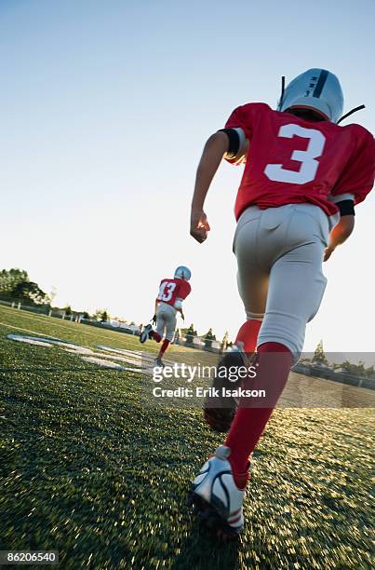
Tell me how far into the scene the surface at (350, 175) sits, measured from the camera.

121.5 cm.

Between the white cleat @ (219, 495) and the red sock @ (257, 415), what's the distance?

17.7 cm.

How far is the red sock @ (257, 415) from where the picture was taken?

90.9 cm.

How far into the scene is the white cleat @ (219, 495), counting from the camera?

82.8 cm.

What distance is the surface at (290, 347) from the camera at?

98.4 cm.

